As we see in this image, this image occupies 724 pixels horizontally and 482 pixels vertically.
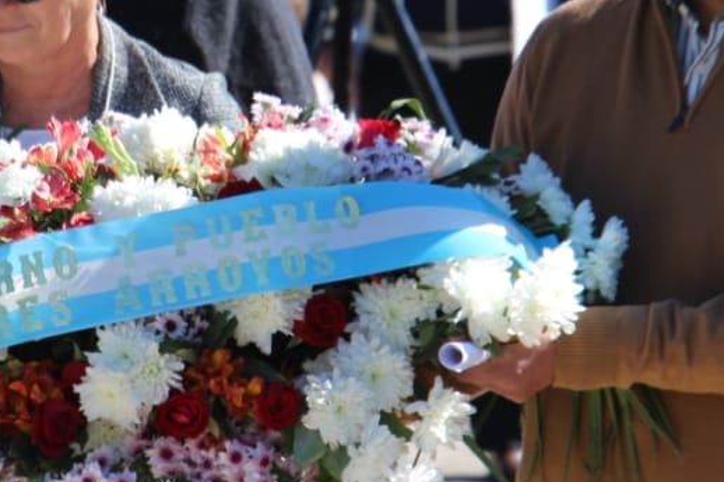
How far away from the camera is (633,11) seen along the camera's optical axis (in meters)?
6.56

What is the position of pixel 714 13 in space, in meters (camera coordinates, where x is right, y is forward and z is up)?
(0.48, 6.39, 0.31)

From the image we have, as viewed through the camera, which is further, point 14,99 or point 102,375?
point 14,99

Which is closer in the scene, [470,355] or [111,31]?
[470,355]

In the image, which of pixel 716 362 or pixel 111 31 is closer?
pixel 716 362

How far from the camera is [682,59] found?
637cm

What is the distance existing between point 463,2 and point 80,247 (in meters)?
8.31

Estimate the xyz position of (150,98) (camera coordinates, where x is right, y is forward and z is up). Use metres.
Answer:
(-0.31, 6.93, 0.21)

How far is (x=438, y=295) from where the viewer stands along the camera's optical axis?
5884mm

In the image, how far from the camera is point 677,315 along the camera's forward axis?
5901 mm

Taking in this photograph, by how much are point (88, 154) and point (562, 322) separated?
2.48 ft

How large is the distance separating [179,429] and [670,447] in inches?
30.4

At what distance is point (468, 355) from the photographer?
5769 mm

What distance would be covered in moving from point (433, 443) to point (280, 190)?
0.39 metres

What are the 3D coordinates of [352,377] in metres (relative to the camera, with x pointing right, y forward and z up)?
(-0.01, 5.73, -0.17)

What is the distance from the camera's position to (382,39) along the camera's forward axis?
46.4 ft

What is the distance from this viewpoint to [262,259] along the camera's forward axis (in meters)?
5.91

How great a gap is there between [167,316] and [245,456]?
0.26m

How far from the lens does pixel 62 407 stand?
578cm

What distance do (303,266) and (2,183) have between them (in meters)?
0.46

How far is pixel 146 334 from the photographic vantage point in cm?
586
